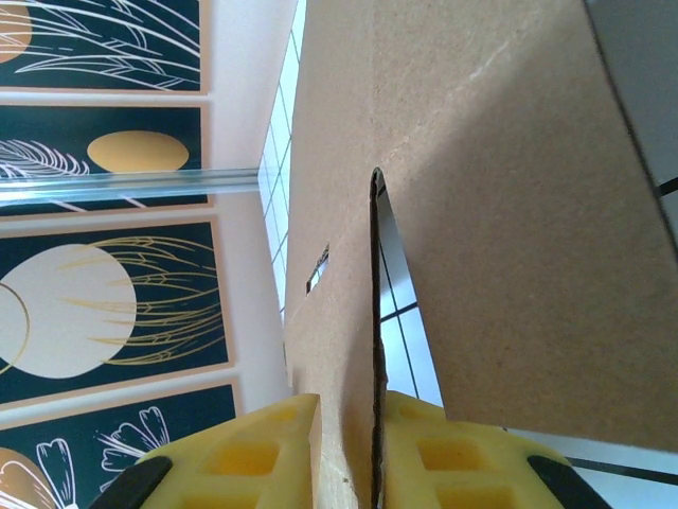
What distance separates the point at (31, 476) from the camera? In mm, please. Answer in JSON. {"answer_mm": 699}
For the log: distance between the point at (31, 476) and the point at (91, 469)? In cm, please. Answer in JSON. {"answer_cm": 9}
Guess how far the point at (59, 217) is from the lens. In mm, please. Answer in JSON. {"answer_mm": 839}
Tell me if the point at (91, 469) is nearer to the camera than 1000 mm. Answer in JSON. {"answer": true}
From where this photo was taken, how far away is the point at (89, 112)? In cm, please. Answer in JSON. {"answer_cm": 68}
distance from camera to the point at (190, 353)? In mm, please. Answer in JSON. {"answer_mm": 823}
